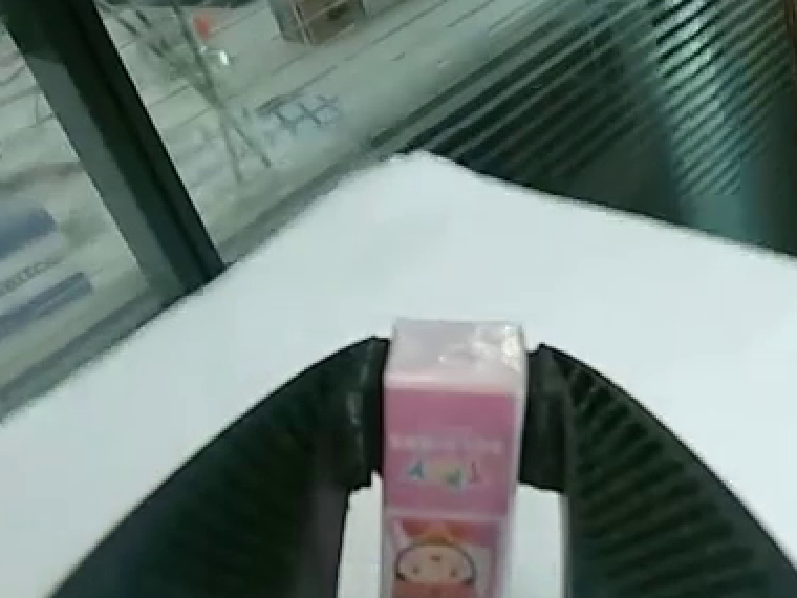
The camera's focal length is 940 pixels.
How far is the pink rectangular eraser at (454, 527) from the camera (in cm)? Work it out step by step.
True size ≈ 1.7 cm
Endpoints: (382, 525), (510, 529)
Size in the image = √((510 - 382)² + (529 - 525)²) = 128 px
Depth = focal length × true size / size in the image = 940 × 1.7 / 128 = 12.5 cm
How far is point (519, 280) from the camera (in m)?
0.582
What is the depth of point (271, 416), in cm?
11.4
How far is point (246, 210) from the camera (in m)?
0.760
